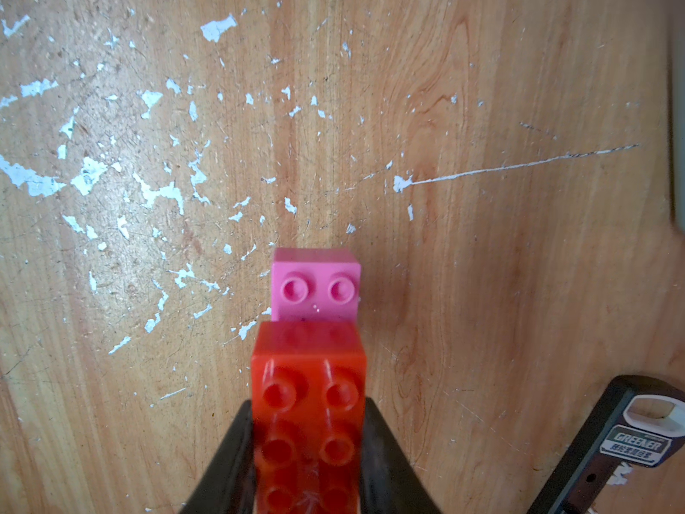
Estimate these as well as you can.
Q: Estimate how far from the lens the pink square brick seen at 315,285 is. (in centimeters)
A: 9.2 centimeters
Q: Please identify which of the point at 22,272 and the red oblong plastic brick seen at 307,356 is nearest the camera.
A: the red oblong plastic brick seen at 307,356
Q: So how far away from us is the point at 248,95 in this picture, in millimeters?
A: 164 millimeters
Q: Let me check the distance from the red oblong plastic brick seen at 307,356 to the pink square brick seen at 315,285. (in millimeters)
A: 23 millimeters
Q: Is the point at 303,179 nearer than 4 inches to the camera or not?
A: no
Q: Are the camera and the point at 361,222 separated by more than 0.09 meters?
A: yes
